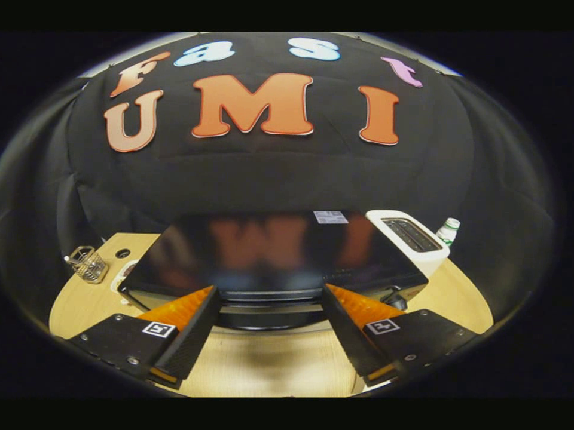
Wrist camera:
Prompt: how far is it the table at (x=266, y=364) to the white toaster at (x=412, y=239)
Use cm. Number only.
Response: 40.5

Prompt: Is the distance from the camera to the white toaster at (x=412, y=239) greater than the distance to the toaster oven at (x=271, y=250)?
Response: Yep.

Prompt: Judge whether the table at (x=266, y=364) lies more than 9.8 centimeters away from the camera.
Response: Yep.

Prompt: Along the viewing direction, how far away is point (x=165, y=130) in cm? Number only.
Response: 48.9

